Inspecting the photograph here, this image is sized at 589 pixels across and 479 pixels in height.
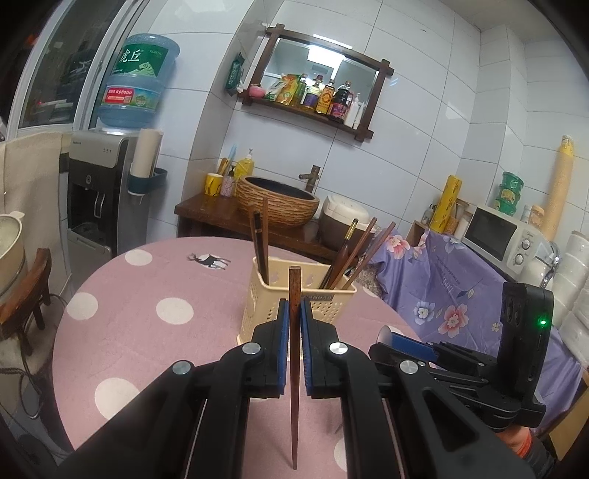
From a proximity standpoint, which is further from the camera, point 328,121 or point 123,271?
point 328,121

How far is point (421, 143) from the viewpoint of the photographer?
1161 mm

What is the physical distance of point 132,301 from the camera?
1.065 ft

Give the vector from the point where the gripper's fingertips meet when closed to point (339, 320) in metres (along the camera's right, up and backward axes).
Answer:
(0.102, -0.134, -0.368)

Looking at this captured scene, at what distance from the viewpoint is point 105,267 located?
0.36m

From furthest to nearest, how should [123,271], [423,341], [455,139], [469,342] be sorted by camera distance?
[455,139] > [423,341] > [469,342] > [123,271]

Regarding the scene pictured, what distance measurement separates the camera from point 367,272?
948 mm

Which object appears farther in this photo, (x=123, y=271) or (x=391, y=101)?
(x=391, y=101)

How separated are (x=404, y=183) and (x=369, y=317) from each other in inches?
41.60

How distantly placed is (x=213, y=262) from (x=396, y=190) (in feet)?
3.90

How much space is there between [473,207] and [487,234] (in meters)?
0.24

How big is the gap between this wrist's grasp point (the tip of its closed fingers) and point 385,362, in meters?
0.10

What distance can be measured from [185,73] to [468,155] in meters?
1.70

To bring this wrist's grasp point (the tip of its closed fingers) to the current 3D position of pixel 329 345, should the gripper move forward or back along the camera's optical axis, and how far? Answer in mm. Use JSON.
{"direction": "back", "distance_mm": 52}

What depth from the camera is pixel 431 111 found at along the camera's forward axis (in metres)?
1.07

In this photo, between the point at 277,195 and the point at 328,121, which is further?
the point at 328,121

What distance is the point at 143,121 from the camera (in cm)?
62.7

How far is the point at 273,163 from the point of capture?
3.980ft

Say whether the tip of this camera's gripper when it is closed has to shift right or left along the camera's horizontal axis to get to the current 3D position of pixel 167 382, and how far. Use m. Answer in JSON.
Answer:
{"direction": "left", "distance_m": 0.041}

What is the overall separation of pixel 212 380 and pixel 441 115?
5.549ft

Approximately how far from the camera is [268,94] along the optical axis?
98.4 centimetres

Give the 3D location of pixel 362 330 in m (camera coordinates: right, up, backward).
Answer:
(0.156, -0.194, -0.484)

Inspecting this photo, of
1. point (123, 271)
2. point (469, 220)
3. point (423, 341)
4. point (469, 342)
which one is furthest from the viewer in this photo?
point (469, 220)

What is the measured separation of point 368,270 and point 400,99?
1063 mm

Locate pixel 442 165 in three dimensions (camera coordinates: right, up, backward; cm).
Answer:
(98.9, 54.8, -121.2)

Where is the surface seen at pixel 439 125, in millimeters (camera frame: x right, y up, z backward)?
(953, 800, -1104)

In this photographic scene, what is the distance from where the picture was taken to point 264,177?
1.24 metres
